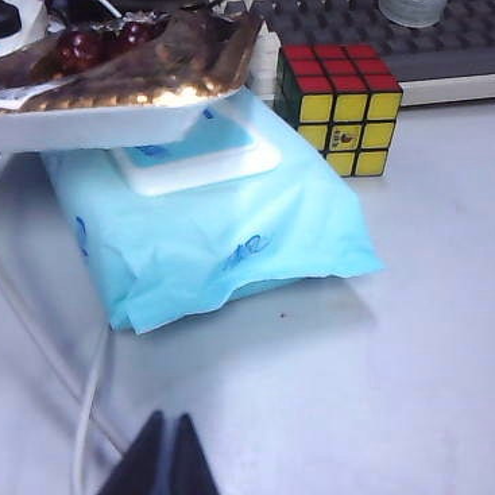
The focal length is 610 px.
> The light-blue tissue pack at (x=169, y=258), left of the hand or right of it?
left
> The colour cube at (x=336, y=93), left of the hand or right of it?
right
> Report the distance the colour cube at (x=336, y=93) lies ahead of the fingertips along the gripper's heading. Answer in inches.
9.1 in
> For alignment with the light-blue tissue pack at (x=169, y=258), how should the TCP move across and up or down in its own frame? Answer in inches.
0.6 in left, then 2.6 in down
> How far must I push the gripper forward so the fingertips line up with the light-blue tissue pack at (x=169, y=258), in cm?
12.9 cm
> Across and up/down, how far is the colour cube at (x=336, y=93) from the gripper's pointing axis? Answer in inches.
2.4 in right, then 1.5 in down
